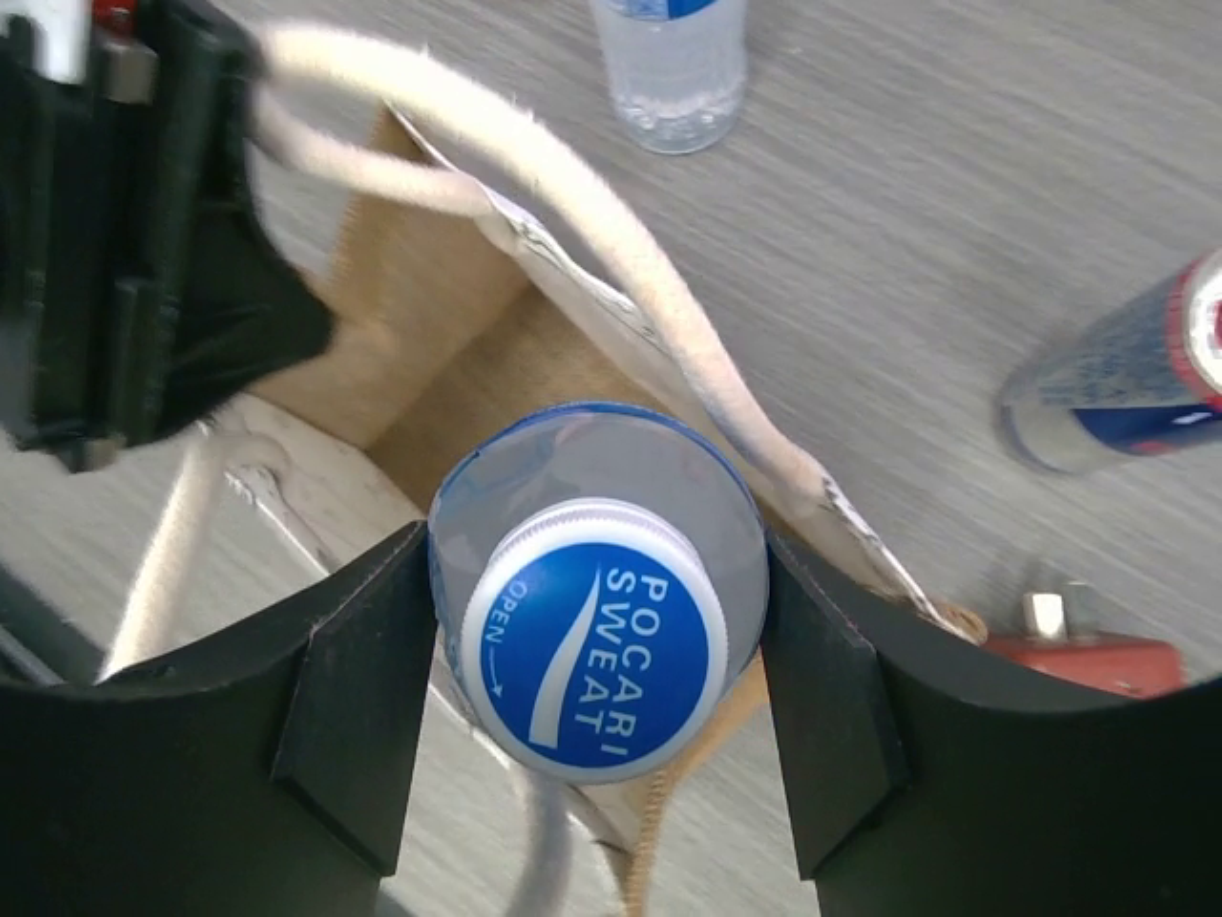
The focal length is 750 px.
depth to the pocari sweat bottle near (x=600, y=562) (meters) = 0.100
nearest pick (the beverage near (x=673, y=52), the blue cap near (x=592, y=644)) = blue cap
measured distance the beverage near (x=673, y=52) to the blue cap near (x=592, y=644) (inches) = 10.2
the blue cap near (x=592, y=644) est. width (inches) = 1.4
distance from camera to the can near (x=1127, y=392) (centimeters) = 22.6
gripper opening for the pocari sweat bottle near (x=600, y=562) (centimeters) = 5.4
